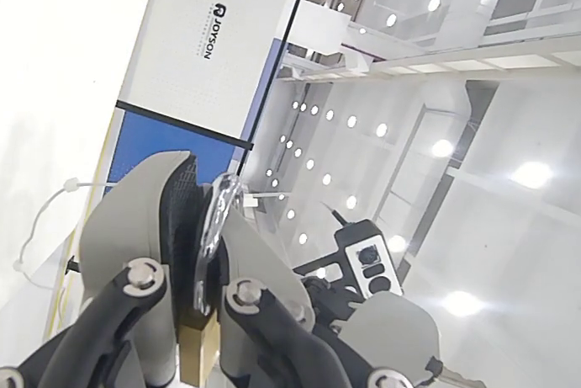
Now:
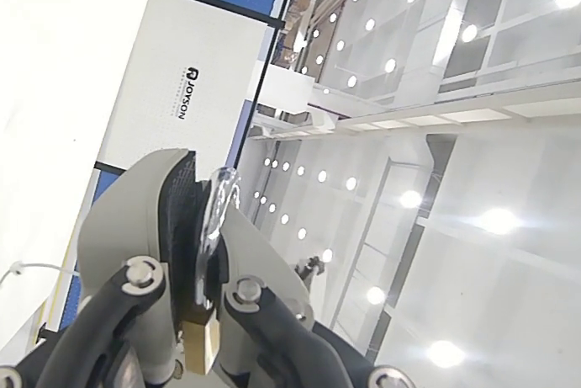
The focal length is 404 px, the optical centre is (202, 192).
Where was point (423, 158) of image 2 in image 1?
[460, 106]
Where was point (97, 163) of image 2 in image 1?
[120, 102]
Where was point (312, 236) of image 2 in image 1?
[337, 182]
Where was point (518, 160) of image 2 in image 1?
[561, 111]
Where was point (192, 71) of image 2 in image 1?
[219, 7]
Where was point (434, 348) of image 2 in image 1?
[451, 297]
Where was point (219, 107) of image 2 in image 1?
[247, 47]
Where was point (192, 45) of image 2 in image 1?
out of view
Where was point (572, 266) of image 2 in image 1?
out of view
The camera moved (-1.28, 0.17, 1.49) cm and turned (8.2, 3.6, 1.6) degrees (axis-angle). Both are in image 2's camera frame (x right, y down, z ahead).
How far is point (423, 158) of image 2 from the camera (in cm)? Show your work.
Same point in image 1: (460, 106)
Lens distortion: small
Without the rotation = (460, 106) rotated by (-8.2, -3.6, -1.6) degrees = (419, 161)
Disparity in x = 419 - 423 = -4 px, too small to triangulate
Depth ~ 584.6 cm
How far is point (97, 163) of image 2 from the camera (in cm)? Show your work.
Same point in image 1: (120, 102)
Lens distortion: small
Without the rotation = (120, 102) rotated by (-8.2, -3.6, -1.6) degrees = (93, 163)
Disparity in x = 93 - 97 = -4 px, too small to triangulate
Depth ~ 324.8 cm
